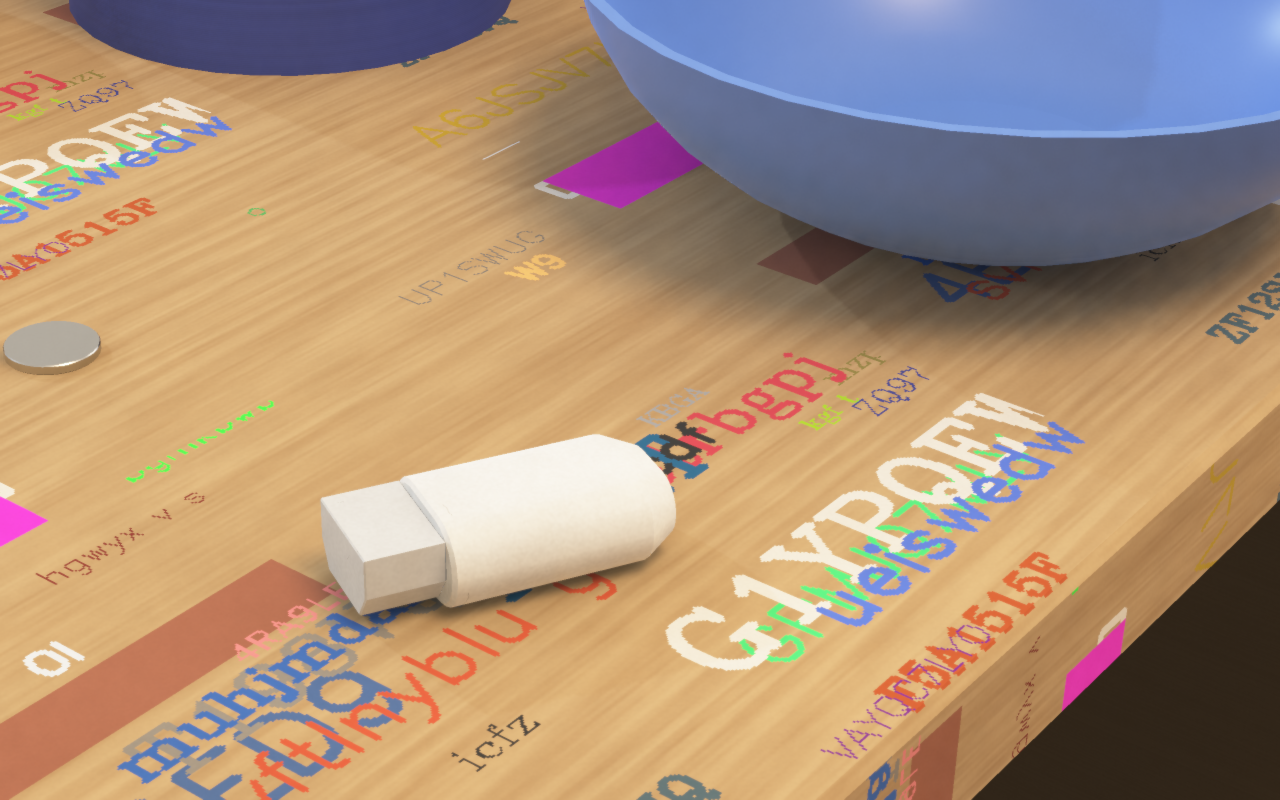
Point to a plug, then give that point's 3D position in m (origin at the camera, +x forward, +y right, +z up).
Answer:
(497, 524), at (0.401, -0.023, -0.020)

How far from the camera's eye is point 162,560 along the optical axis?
1.367ft

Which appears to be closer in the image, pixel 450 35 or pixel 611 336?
pixel 611 336

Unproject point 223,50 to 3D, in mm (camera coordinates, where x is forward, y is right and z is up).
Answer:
(594, -99, 83)

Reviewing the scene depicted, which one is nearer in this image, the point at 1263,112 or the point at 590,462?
the point at 590,462

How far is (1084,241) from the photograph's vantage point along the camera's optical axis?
480 millimetres

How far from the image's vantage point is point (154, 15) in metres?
0.596

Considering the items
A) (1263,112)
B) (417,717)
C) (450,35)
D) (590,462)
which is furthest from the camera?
(450,35)

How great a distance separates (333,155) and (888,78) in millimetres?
132

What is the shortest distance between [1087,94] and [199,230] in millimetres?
208

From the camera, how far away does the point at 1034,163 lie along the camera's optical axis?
45.6 cm

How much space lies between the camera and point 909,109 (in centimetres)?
57.8

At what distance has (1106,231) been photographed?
1.565ft

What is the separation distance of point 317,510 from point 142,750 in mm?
70

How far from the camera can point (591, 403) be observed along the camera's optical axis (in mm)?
465

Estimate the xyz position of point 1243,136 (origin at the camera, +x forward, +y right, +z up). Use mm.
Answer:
(461, 111, 48)

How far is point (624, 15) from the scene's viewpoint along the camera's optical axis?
1.790ft

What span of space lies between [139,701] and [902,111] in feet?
0.862
